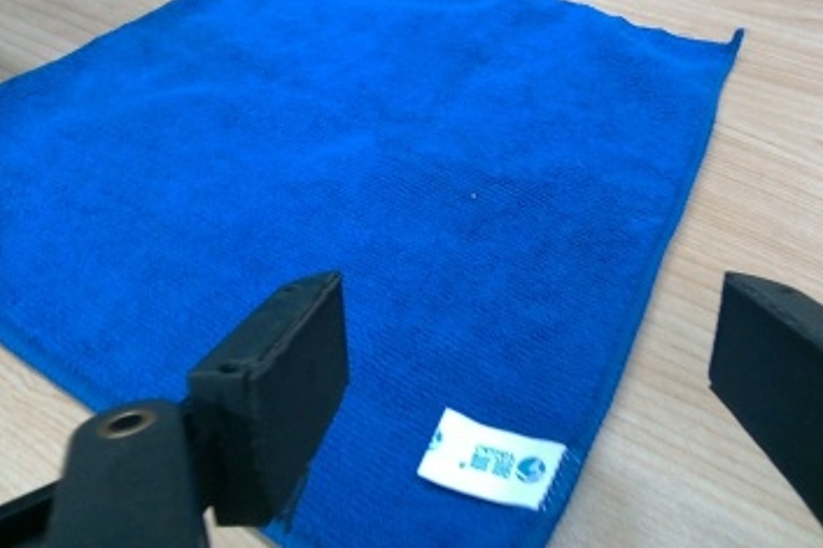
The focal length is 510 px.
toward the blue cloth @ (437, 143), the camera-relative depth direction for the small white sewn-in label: farther
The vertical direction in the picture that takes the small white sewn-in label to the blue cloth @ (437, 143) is up.
